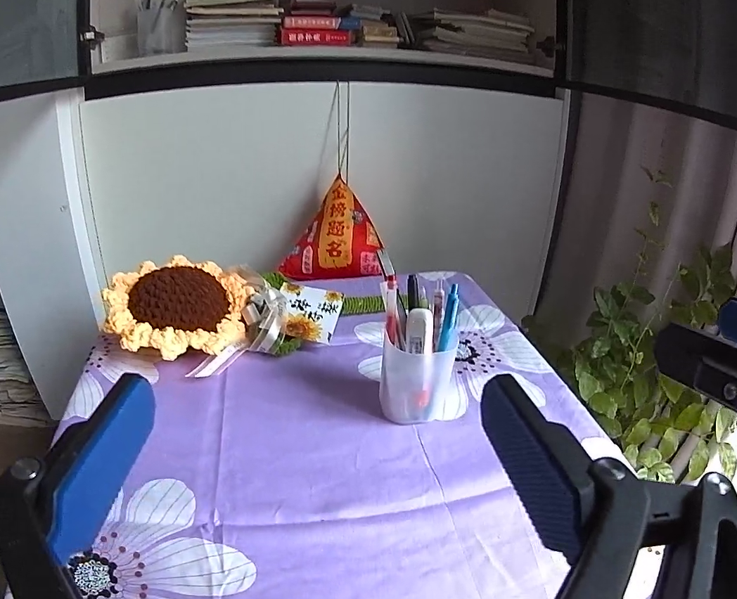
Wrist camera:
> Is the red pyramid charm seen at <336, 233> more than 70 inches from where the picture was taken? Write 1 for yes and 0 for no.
0
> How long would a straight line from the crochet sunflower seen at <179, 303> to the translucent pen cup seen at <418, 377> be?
Approximately 29.2 centimeters
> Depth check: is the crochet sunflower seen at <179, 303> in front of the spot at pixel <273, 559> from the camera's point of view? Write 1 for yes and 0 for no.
0
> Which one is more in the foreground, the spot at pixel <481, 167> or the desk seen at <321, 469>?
The desk seen at <321, 469>
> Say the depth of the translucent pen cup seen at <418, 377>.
Approximately 40.3 centimeters
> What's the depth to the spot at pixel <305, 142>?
Approximately 76.9 centimeters
